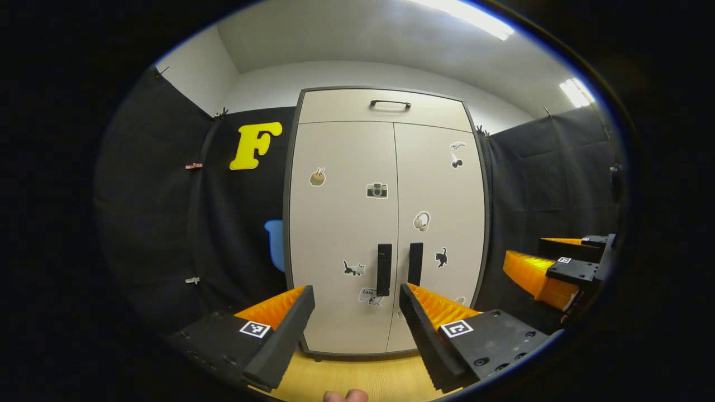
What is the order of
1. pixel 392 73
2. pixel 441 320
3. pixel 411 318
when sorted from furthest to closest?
1. pixel 392 73
2. pixel 411 318
3. pixel 441 320

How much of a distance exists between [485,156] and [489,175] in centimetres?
16.5

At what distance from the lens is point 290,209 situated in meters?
0.398

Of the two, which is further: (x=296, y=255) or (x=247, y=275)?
(x=247, y=275)

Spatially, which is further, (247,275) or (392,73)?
(392,73)

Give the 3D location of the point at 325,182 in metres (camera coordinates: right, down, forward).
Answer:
(-0.082, -0.059, 0.409)

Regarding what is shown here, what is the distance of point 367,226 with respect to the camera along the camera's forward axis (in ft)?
1.334

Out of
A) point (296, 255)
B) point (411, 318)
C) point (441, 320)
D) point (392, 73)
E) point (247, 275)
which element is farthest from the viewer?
point (392, 73)

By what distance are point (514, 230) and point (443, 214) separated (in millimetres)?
864

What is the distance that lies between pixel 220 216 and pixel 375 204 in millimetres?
808

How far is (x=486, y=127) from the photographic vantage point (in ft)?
4.198

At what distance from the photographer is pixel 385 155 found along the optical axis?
42.3cm

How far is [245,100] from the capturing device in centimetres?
86.1

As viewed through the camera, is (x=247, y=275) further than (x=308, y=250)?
Yes

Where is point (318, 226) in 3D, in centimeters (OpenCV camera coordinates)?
(-9.7, 5.7, 40.1)

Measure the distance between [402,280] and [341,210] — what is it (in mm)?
245

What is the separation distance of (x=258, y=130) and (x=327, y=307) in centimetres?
99.2

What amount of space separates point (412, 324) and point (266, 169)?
37.26 inches

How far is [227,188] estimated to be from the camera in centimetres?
73.8

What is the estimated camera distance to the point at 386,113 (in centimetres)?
43.5

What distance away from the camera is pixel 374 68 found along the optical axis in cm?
121.9

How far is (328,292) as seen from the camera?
0.392 meters

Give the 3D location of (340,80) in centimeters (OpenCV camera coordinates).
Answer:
(-16.7, -111.9, 110.5)
